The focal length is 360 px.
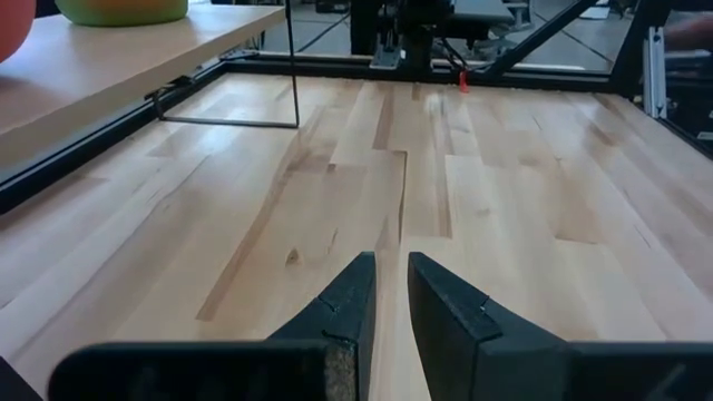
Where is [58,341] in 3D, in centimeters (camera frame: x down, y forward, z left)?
(8.6, 22.4, 18.9)

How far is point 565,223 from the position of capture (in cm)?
32.6

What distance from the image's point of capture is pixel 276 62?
69.0 cm

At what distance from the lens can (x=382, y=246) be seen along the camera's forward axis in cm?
29.9

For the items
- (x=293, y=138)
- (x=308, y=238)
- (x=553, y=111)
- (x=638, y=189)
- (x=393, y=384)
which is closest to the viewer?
(x=393, y=384)

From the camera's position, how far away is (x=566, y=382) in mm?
38

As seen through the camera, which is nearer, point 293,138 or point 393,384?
point 393,384

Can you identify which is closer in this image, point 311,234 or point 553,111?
point 311,234

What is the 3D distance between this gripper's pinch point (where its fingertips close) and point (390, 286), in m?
0.16

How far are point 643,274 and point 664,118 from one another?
0.40 metres

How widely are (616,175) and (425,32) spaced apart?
1.297 feet

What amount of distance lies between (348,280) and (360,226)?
235 millimetres

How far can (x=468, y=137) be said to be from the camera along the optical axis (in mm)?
472

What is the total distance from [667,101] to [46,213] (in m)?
0.81

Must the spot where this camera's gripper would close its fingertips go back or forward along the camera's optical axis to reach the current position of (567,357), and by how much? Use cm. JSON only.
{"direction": "back", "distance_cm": 7.2}

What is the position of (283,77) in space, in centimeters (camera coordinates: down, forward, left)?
(-23.9, 68.0, 14.4)

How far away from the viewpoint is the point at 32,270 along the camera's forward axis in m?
0.27

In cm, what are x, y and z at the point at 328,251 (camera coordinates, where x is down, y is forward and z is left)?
(3.8, 29.4, 2.6)

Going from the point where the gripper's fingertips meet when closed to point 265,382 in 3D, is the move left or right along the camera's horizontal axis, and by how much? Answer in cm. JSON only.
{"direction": "left", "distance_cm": 2.0}

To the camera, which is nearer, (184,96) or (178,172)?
(178,172)

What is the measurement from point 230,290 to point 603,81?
27.51 inches

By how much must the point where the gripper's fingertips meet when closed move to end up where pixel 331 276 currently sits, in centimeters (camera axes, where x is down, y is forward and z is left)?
(3.6, 16.2, 3.1)

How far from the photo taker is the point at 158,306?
24.7cm

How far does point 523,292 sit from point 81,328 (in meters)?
0.30

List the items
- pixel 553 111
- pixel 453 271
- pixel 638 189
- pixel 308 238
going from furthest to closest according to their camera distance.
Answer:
pixel 553 111 → pixel 638 189 → pixel 308 238 → pixel 453 271

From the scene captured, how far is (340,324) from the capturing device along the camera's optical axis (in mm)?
63

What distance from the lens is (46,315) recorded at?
0.787ft
